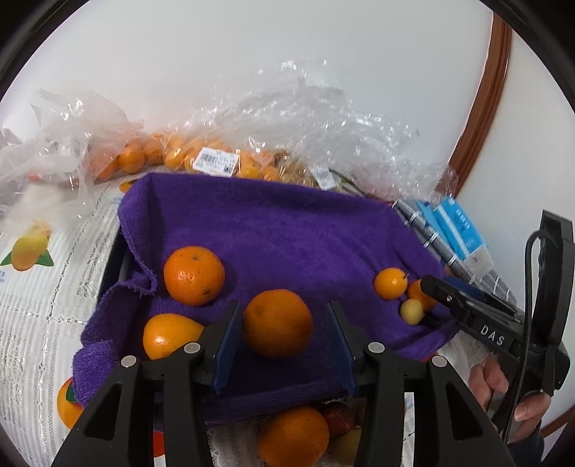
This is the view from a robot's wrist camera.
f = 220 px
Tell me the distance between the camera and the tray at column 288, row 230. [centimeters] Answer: 23.8 centimeters.
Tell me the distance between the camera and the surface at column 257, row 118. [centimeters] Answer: 30.5 centimeters.
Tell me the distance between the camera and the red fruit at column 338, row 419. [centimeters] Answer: 9.6 centimeters.
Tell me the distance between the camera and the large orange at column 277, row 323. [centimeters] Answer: 11.3 centimeters.
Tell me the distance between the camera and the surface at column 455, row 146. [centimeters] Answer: 46.3 centimeters.
